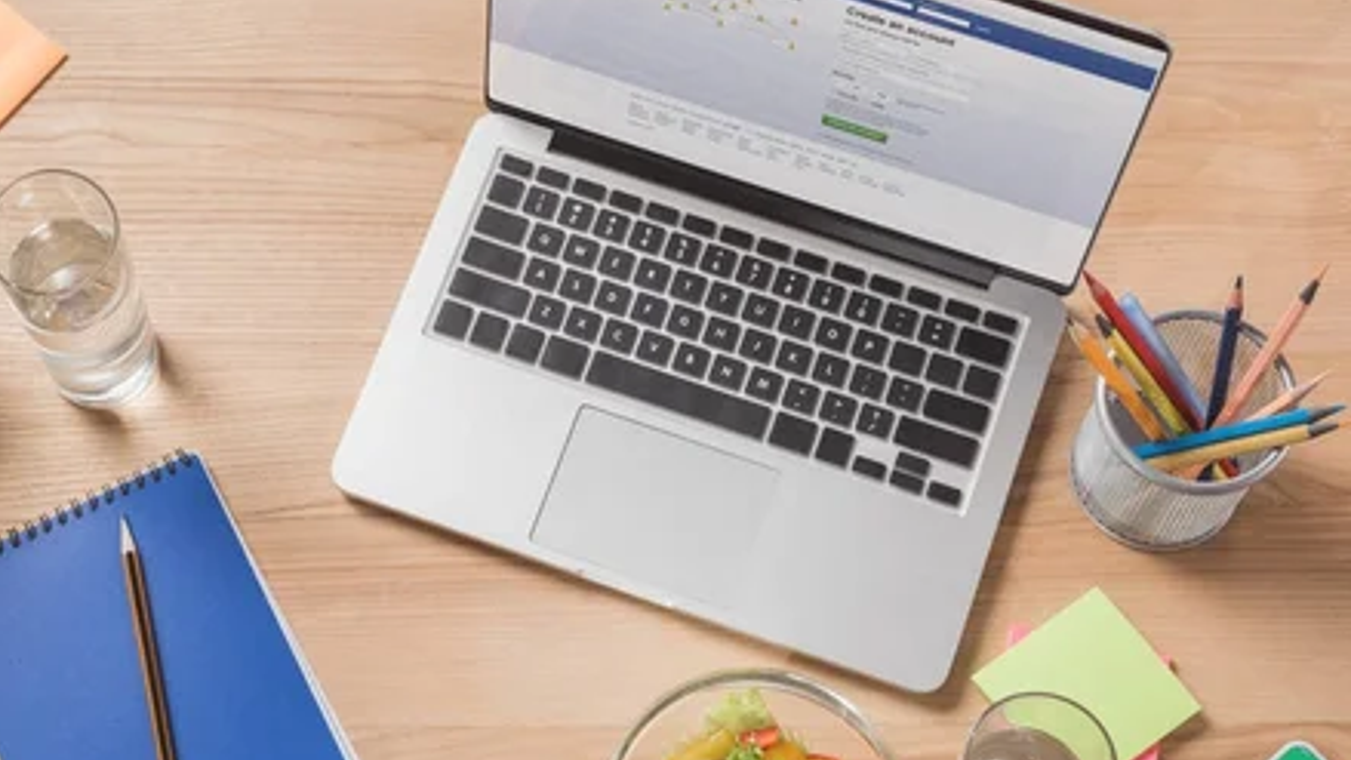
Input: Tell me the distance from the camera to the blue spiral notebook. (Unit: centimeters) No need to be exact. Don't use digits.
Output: one hundred forty-four centimetres
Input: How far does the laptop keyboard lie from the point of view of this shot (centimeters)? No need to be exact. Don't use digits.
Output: one hundred forty-seven centimetres
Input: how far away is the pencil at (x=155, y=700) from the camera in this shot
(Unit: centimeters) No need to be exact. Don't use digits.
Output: one hundred forty-three centimetres
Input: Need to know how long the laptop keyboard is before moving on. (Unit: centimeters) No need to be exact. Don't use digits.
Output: twenty-seven centimetres
